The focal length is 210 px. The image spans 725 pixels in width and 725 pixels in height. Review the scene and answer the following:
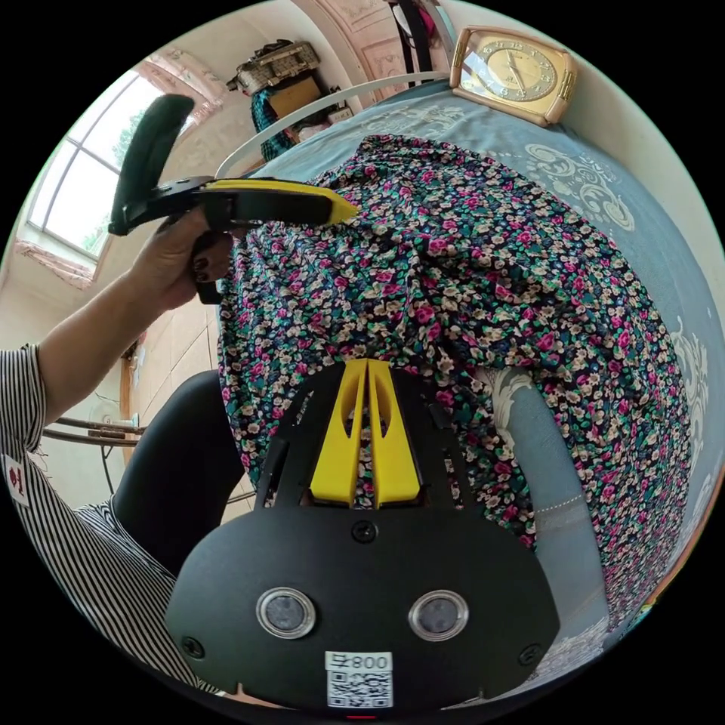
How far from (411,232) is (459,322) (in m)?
0.111

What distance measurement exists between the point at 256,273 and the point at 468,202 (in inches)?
12.33

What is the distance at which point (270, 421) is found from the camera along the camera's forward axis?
0.742ft

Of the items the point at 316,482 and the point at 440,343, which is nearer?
the point at 316,482

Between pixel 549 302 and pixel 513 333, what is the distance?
0.060m

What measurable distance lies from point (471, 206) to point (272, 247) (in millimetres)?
285

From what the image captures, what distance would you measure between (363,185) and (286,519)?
1.240 feet

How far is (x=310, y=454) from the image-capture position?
0.069 m

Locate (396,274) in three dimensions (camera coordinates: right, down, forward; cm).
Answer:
(3.4, -10.2, 21.2)

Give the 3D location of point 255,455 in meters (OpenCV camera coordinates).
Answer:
(-0.128, 0.100, 0.217)

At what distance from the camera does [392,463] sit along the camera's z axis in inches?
2.66

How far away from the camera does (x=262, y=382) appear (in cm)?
24.1

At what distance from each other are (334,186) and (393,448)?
0.375m

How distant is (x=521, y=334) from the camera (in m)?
0.158

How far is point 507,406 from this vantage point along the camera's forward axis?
0.163m

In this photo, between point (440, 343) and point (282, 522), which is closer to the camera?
point (282, 522)

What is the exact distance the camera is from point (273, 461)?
0.067 metres

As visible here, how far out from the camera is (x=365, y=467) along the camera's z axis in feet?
0.633

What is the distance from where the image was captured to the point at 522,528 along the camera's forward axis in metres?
0.130

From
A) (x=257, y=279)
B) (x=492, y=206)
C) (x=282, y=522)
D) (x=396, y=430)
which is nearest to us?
(x=282, y=522)

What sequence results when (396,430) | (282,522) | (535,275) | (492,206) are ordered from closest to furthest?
(282,522) → (396,430) → (535,275) → (492,206)

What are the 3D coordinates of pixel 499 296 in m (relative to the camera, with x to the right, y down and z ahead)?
(0.128, -0.069, 0.170)

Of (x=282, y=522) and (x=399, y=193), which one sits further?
(x=399, y=193)
